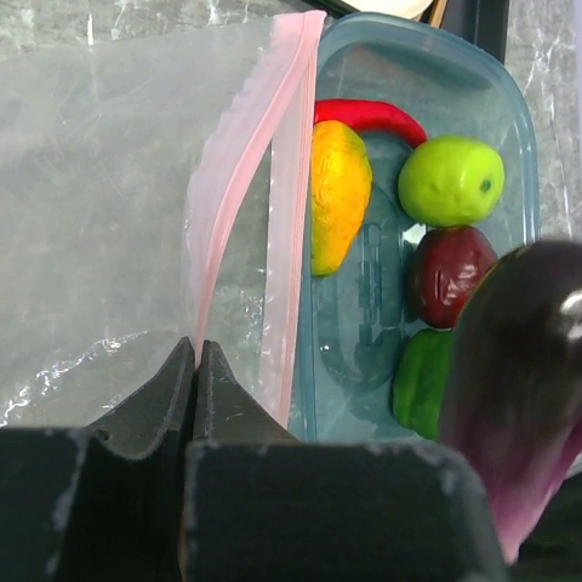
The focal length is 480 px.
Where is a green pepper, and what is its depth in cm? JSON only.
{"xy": [423, 366], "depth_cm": 38.9}
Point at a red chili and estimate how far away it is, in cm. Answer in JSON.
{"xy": [359, 114], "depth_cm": 37.1}
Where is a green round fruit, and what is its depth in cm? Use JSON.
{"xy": [450, 181], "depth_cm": 36.8}
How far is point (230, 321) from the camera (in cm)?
34.5
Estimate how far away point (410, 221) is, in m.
0.431
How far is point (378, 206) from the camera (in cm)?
41.9
